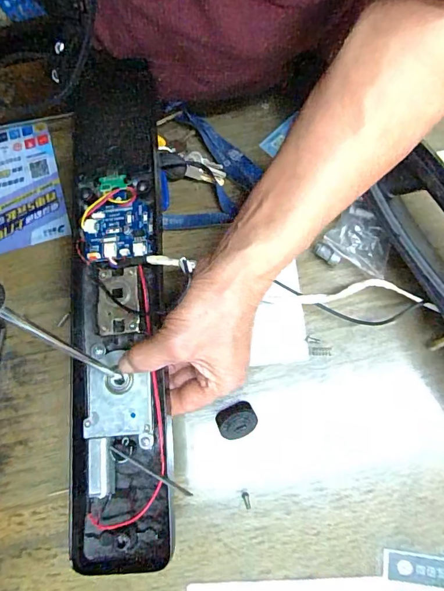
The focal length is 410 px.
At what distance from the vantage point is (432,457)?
0.37 metres

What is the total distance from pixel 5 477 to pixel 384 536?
1.110ft

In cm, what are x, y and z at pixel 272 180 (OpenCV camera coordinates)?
(3.4, -7.7, 27.6)

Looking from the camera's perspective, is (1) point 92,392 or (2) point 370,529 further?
(2) point 370,529

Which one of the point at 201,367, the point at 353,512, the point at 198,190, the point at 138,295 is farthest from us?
the point at 198,190

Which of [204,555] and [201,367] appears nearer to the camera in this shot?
[201,367]

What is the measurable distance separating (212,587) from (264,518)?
0.07m

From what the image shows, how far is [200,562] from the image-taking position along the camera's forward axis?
35.4 centimetres

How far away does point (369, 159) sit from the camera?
0.26 m

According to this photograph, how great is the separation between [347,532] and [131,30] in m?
0.46

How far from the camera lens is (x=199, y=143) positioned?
42.1cm

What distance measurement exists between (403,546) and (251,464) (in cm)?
14.6

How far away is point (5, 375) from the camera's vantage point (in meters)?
0.39

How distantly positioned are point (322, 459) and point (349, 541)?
70mm

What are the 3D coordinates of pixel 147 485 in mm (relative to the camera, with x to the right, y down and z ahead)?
(-56, 144, 312)

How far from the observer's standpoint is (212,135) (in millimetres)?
420

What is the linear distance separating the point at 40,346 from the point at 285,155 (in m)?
0.28

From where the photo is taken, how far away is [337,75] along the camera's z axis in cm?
26.0

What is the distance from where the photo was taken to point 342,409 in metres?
0.38

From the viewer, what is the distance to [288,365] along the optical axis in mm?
384

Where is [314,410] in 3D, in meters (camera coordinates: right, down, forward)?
(0.085, 0.106, 0.380)

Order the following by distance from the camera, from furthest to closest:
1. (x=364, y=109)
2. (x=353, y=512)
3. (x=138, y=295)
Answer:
(x=353, y=512), (x=138, y=295), (x=364, y=109)

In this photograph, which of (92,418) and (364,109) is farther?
(92,418)
